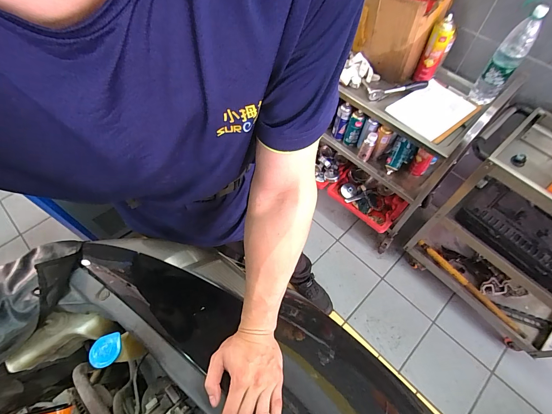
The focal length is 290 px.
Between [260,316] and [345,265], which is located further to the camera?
[345,265]

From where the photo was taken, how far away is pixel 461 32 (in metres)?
1.143

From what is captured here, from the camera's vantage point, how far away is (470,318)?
4.487ft

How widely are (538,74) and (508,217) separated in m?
0.533

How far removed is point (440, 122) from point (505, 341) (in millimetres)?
1053

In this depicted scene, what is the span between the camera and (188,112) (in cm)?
27.4

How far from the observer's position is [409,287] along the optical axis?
4.850ft

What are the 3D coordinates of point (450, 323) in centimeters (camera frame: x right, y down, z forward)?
(85.9, 57.5, 138.9)

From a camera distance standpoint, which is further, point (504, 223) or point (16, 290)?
point (504, 223)

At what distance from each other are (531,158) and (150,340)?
130.5 centimetres

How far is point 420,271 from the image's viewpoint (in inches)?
59.41

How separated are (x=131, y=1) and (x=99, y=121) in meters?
0.095

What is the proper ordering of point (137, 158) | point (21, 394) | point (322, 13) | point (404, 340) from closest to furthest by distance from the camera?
1. point (322, 13)
2. point (137, 158)
3. point (21, 394)
4. point (404, 340)

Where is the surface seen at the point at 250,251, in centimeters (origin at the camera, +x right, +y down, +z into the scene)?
(-3.8, 6.7, 43.3)

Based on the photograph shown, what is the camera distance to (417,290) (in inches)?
57.70

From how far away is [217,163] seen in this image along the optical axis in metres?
0.356

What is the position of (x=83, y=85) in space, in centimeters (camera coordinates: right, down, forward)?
(-13.6, -8.6, 21.4)

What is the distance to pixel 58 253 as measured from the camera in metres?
0.719

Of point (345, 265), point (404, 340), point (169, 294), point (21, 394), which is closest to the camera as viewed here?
point (169, 294)

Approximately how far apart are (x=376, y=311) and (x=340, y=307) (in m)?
0.185

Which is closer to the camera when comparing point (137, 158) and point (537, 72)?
point (137, 158)

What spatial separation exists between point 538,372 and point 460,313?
37.3cm

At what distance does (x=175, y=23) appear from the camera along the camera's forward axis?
8.33 inches
